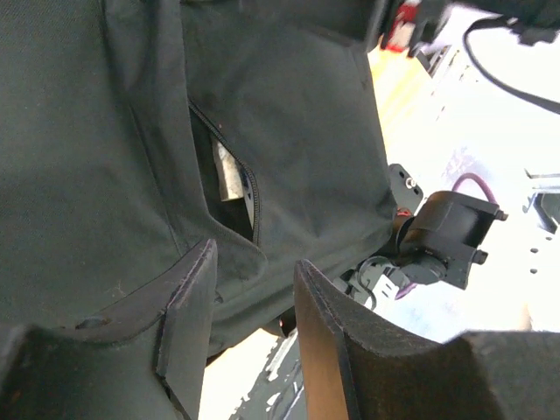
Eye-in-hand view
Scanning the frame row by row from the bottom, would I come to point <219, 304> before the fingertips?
Yes.
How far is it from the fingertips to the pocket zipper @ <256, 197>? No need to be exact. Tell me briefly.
Estimated at 116 millimetres.
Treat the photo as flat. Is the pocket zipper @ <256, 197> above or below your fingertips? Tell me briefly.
The pocket zipper @ <256, 197> appears above the fingertips in the photo.
